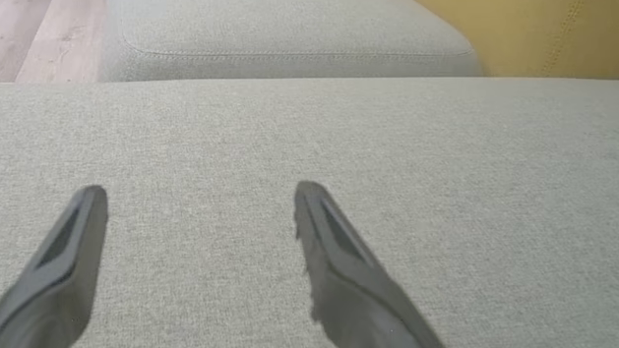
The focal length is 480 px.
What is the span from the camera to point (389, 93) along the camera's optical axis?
0.485 m

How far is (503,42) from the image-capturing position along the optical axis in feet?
2.616

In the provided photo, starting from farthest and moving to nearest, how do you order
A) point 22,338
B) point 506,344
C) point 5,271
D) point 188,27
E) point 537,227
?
point 188,27
point 537,227
point 506,344
point 5,271
point 22,338

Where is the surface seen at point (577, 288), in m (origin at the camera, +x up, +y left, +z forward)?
(-0.062, -0.142, 0.296)

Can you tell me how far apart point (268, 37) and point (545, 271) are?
470mm

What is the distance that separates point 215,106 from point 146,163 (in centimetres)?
10.6

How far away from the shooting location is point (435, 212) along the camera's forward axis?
0.325 meters

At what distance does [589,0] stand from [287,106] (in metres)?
0.500

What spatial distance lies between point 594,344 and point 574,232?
3.28 inches

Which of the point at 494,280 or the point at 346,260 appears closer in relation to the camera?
the point at 346,260

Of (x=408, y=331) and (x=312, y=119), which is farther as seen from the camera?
(x=312, y=119)

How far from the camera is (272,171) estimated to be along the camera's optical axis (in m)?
0.334

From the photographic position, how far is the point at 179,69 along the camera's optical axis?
1.978 feet

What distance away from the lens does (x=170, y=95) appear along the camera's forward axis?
426 millimetres

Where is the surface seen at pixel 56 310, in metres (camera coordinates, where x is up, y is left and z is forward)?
(-0.022, 0.039, 0.069)

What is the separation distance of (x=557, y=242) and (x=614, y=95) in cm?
32.2

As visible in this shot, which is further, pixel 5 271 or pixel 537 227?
pixel 537 227

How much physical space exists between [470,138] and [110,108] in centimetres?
29.3

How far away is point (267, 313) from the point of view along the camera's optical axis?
241 millimetres

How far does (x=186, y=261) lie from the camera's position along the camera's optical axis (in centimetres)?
25.5

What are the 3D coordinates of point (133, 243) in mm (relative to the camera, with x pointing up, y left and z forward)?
(-40, 98, 259)

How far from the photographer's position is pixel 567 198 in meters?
0.362

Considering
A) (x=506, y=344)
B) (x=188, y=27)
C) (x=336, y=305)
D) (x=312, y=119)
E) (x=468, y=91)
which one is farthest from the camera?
(x=188, y=27)
